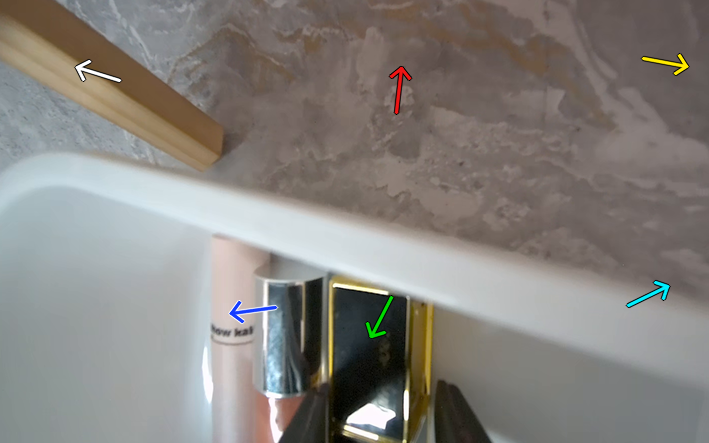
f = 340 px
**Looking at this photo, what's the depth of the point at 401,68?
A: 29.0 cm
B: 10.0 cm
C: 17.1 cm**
B: 10.0 cm

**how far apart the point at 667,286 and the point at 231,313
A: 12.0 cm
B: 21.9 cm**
A: 12.0 cm

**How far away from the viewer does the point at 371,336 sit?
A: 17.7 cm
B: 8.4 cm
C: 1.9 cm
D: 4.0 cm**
B: 8.4 cm

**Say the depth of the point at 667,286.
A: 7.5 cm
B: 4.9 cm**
A: 7.5 cm

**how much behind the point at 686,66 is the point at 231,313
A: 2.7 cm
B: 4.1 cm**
B: 4.1 cm

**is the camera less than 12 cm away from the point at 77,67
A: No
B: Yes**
B: Yes

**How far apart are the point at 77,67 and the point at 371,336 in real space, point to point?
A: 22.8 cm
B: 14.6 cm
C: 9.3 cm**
C: 9.3 cm

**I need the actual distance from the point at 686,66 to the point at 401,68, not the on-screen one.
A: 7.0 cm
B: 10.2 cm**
A: 7.0 cm

